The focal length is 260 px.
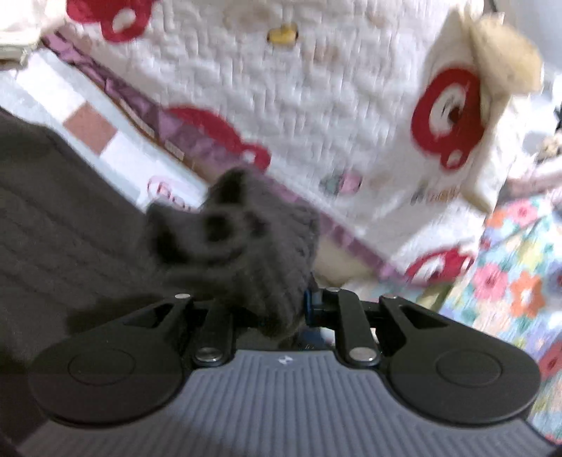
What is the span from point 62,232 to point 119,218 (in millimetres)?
68

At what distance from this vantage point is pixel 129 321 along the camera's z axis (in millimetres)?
71

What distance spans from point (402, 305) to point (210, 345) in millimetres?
69

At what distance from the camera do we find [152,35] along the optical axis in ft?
0.840

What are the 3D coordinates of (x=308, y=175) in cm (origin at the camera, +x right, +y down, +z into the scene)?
(4.3, -7.7, 45.4)

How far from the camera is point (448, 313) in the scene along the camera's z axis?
73.8 centimetres

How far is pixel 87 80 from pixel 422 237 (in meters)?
0.759

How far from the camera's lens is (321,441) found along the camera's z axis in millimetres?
35

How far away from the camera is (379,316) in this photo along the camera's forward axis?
0.090m

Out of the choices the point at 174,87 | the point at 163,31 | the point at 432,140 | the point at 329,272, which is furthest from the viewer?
the point at 329,272

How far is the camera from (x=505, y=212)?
759 mm

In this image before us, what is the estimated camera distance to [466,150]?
0.443 m

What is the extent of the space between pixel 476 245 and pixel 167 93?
0.878 m

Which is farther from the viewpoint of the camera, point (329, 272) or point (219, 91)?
point (329, 272)

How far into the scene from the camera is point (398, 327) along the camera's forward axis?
73mm

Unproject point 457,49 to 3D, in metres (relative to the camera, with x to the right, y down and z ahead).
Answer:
(0.313, -0.309, 0.321)

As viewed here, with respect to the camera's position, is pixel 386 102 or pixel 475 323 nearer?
pixel 386 102

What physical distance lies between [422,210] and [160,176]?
21.14 inches

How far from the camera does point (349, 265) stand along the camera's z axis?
25.97 inches

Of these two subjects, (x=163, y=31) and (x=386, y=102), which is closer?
(x=163, y=31)

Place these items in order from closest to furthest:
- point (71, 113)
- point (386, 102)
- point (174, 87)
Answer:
point (71, 113)
point (174, 87)
point (386, 102)

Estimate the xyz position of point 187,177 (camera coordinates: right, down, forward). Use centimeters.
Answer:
(-15.1, -6.7, 39.0)

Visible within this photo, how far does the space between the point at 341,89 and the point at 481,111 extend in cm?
30.3
